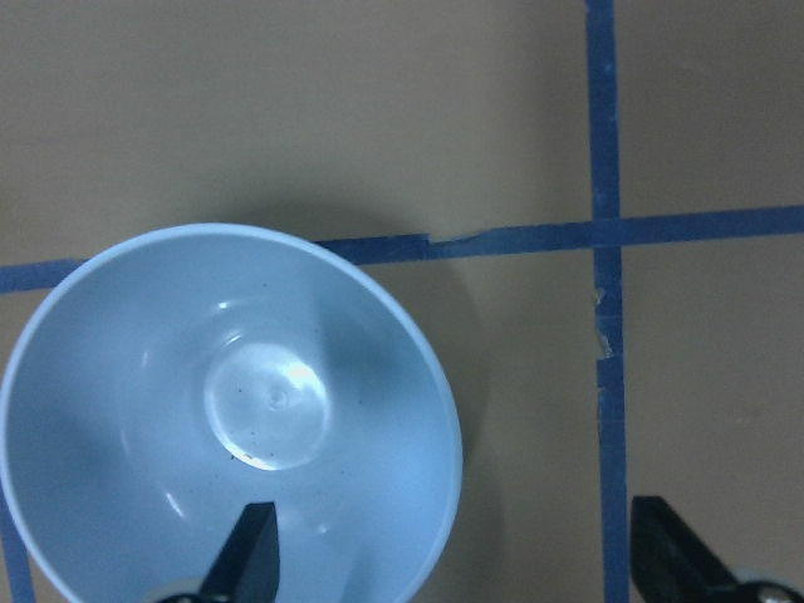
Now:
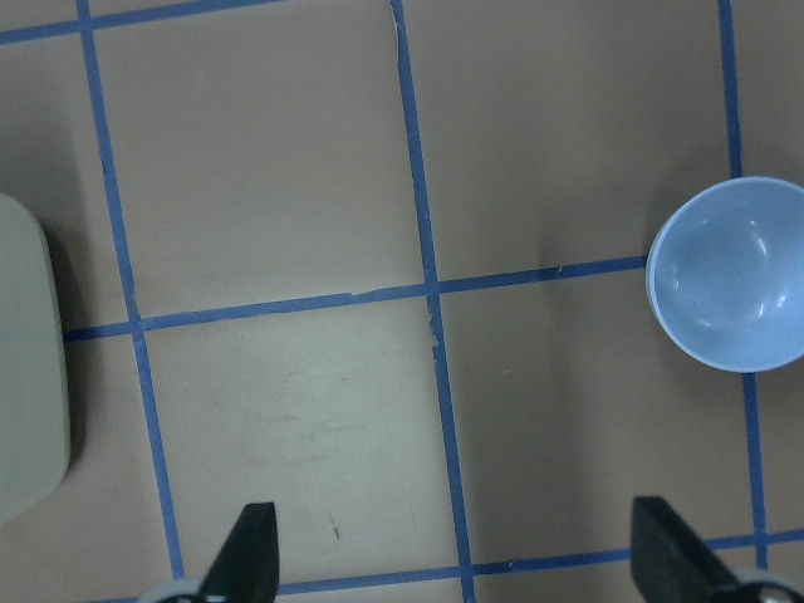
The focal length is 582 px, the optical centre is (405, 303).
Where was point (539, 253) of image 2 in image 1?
out of view
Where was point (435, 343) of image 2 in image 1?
[604, 353]
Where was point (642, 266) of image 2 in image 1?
out of view
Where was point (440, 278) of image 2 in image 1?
[625, 211]
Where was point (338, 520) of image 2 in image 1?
out of view
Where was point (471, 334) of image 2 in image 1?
[682, 338]
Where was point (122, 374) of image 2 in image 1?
out of view
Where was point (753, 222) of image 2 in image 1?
out of view
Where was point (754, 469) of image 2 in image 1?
out of view
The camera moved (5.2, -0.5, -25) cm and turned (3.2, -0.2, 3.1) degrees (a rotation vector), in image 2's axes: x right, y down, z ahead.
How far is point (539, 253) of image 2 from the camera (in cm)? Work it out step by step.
In image 1: out of view, so can't triangulate
Estimated depth: about 45.6 cm
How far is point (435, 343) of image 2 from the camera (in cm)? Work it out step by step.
In image 1: (604, 353)
Lens distortion: small
Corrected for the turn = (604, 353) rotated by (-3.2, 0.2, -3.1) degrees = (611, 375)
Shift in x = 611 - 435 = 176 px
Pixels from centre = 611 - 405 = 206 px
Depth = (focal length * move right - pixels from centre * move ahead) / shift = (582 * 5.2 - 206 * (-25)) / 176 = (3026.4 - (-5150)) / 176 = 8176.4 / 176 = 46.5 cm
